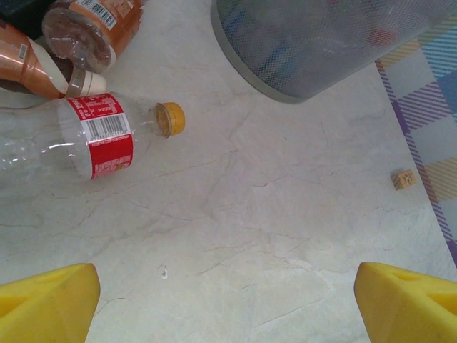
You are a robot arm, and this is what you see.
To tow the bottle at [89, 32] closer to the centre of the photo, which side of it should the rope be tied to, right or left?
Answer:
Right
From this camera angle, which side of the yellow cap at [170, 118] should you avoid searching to find the bottle at [89, 32]: right or left?
Answer:
Right
